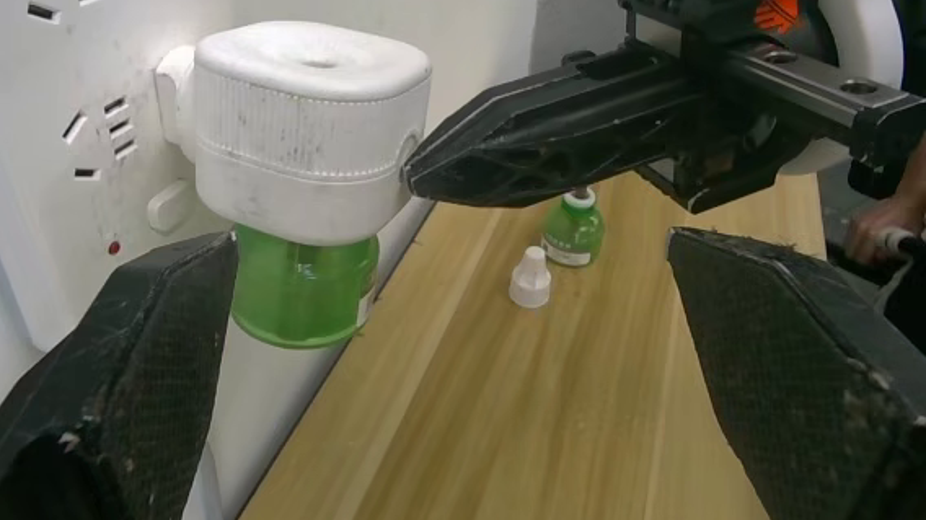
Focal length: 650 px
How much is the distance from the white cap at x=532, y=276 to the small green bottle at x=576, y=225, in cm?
around 5.9 cm
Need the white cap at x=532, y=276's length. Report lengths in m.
around 0.042 m
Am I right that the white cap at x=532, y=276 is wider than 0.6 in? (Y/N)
Y
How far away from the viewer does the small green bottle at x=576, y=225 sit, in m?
around 0.467 m
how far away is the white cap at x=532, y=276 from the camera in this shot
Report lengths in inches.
around 17.2 in
